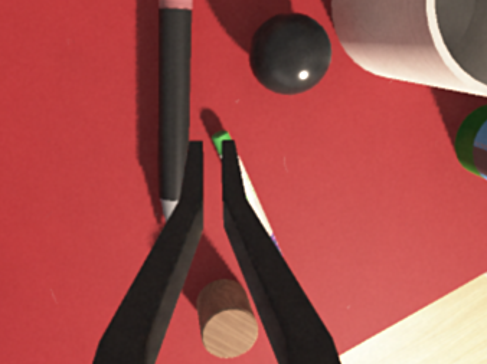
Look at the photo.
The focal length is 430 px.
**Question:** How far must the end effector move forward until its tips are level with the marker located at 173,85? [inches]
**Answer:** 3.1 in.

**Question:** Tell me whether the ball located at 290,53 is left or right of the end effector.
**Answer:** Right.

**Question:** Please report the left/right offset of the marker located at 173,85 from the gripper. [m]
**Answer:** 0.018 m left.

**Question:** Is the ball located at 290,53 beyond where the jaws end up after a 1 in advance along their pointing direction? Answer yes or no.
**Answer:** Yes.

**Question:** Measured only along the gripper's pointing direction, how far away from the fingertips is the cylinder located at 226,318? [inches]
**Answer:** 0.5 in.

